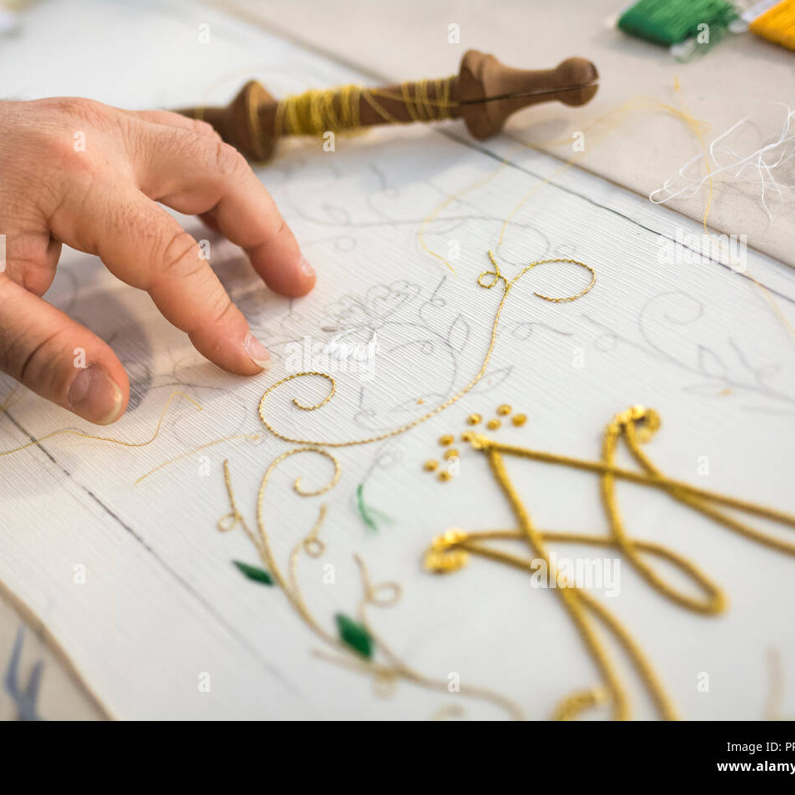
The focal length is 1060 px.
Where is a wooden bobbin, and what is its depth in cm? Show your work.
Pixel: (466, 101)
Opposite edges: (177, 111), (599, 76)
Size in pixels = √((599 - 177)² + (111 - 76)²) = 423 px
Physical size ≈ 16.0 cm
Depth = focal length · physical size / size in pixels = 1060 · 16.0 / 423 = 40.1 cm
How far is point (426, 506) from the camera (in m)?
0.310
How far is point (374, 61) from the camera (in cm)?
46.2
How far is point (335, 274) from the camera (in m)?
0.378
